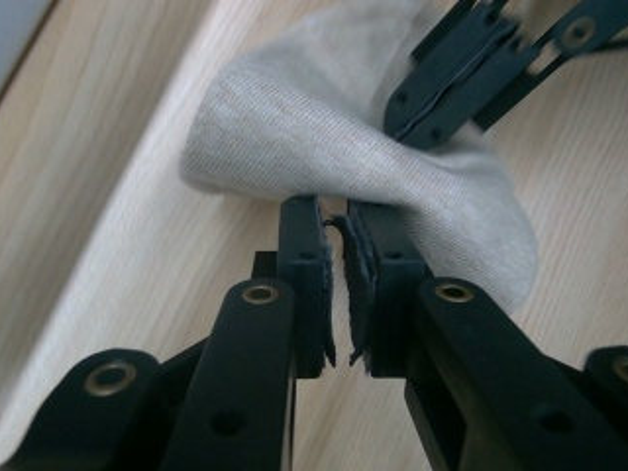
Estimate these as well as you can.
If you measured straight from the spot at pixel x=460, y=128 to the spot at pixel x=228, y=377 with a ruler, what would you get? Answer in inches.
roughly 3.0 in
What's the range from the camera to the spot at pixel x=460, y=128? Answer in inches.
roughly 3.9 in
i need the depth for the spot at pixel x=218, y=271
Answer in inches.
roughly 5.2 in
